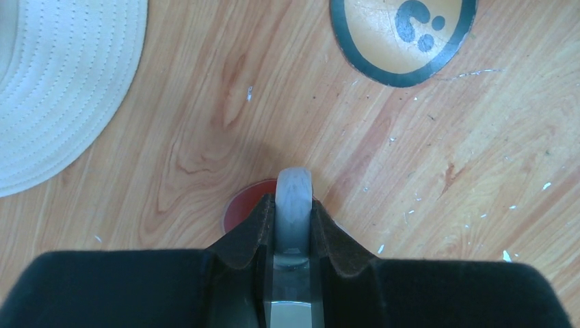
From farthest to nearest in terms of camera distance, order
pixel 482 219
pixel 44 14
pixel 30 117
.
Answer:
pixel 482 219 > pixel 30 117 > pixel 44 14

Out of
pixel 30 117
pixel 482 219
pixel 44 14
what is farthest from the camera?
pixel 482 219

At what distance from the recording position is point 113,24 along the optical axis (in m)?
0.17

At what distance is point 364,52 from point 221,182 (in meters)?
0.13

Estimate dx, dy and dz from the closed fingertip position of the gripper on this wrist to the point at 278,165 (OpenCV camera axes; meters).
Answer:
(-0.011, -0.020, 0.055)

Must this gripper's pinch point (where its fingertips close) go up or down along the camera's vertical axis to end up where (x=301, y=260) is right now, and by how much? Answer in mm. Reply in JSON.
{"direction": "down", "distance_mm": 23}

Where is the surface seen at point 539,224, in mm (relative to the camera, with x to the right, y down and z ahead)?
(186, 43, 221)

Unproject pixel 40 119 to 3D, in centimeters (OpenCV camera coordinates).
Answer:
(-16.3, -3.0, 18.7)

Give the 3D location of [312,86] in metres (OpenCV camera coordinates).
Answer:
(0.011, -0.051, 0.185)

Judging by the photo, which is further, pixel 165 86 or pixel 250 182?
pixel 250 182

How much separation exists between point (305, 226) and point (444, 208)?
13.7cm

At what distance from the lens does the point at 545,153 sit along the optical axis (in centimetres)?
20.0

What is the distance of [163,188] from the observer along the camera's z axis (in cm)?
21.1

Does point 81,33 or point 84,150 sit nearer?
point 81,33

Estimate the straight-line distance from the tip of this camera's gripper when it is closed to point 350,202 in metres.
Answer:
0.08

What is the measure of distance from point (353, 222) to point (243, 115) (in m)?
0.11

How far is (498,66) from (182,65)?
0.20 m

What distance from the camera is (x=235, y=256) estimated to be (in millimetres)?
73

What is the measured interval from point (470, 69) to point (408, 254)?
140 millimetres

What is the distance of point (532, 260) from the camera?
0.23 meters

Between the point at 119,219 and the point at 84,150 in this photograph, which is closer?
the point at 84,150

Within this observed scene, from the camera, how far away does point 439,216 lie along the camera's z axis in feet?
0.72

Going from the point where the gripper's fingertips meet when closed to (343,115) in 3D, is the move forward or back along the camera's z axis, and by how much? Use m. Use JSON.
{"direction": "forward", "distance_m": 0.042}

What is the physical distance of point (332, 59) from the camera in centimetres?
17.9

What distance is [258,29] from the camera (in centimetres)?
17.3

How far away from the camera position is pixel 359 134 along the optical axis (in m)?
0.20

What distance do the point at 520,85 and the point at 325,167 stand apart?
0.436 feet
